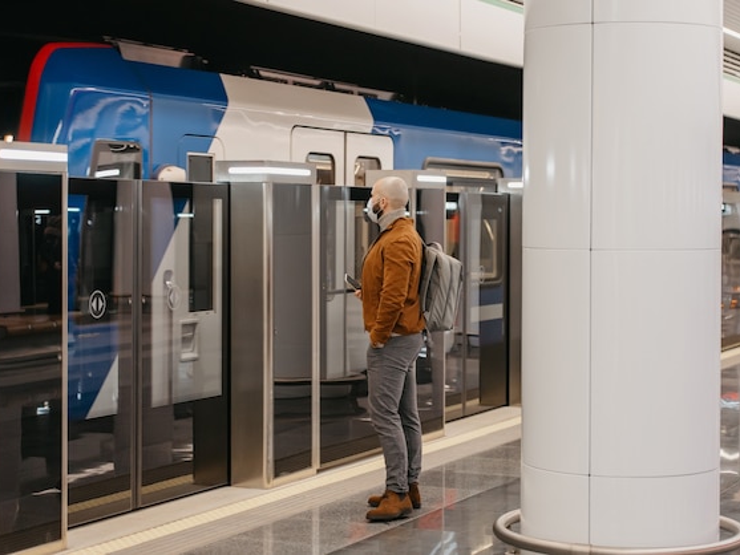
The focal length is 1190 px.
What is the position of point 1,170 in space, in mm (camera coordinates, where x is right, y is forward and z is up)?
(-1654, 5366, 481)

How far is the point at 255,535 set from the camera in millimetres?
5937

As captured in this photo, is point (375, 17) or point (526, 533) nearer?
point (526, 533)

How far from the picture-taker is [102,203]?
6.37 meters

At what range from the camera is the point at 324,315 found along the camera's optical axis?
300 inches

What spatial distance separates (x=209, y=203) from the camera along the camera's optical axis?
701 centimetres

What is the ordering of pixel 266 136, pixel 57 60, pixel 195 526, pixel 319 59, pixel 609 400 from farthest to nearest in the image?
pixel 319 59, pixel 266 136, pixel 57 60, pixel 195 526, pixel 609 400

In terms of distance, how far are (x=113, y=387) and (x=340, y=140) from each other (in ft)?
13.1

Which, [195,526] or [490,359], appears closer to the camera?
[195,526]

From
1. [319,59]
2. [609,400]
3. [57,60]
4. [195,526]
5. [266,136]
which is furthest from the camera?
[319,59]

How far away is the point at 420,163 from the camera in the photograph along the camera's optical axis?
1107 centimetres

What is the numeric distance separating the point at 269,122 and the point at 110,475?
3.43 metres

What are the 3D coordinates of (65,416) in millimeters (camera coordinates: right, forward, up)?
(-1462, 5736, -667)

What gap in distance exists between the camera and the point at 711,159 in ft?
16.7

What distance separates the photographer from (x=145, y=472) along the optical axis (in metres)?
7.03

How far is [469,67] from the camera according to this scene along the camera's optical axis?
16.6m

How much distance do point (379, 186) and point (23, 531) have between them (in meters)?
2.46

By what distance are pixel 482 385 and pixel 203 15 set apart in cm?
444

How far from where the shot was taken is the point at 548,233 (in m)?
5.11

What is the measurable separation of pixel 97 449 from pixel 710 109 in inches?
145

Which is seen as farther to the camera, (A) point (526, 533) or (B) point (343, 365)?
(B) point (343, 365)

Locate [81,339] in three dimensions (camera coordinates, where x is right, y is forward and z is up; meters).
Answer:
(-1.54, 6.36, -0.33)

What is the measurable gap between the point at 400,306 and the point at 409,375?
20.4 inches
